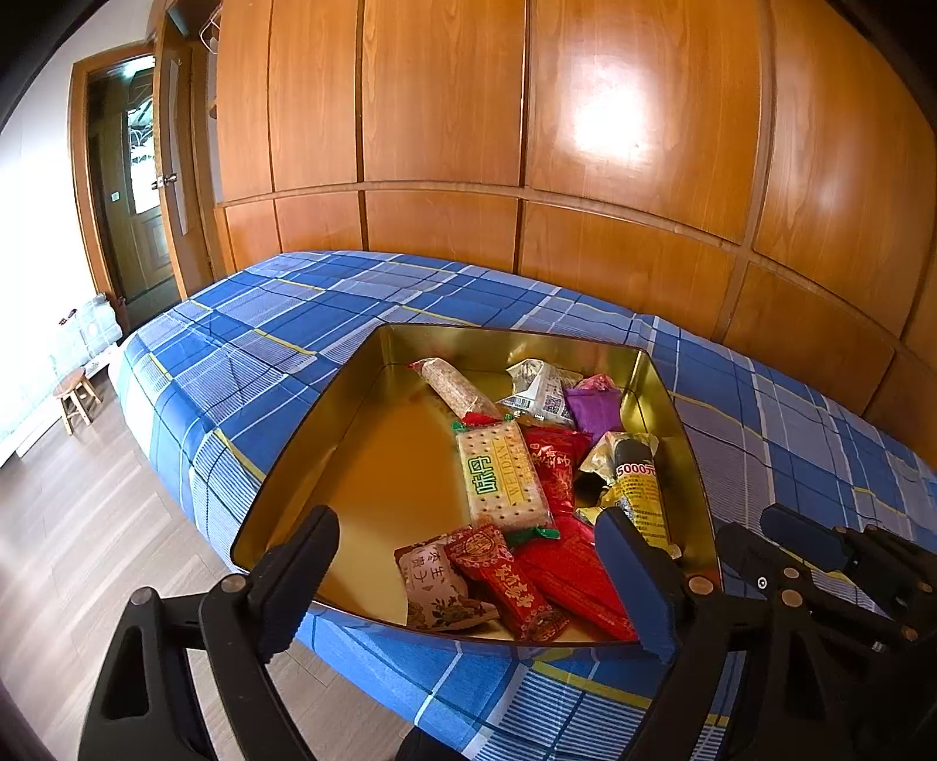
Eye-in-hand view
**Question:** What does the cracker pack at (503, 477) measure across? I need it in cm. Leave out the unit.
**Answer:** 4.9

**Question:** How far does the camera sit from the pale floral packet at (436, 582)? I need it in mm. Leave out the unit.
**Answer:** 173

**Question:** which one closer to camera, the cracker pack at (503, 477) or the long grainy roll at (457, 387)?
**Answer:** cracker pack

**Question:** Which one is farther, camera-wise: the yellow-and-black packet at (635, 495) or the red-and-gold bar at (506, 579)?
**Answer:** yellow-and-black packet

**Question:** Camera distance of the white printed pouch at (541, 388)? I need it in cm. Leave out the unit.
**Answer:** 29.7

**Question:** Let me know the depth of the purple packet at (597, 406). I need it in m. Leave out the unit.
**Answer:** 0.284

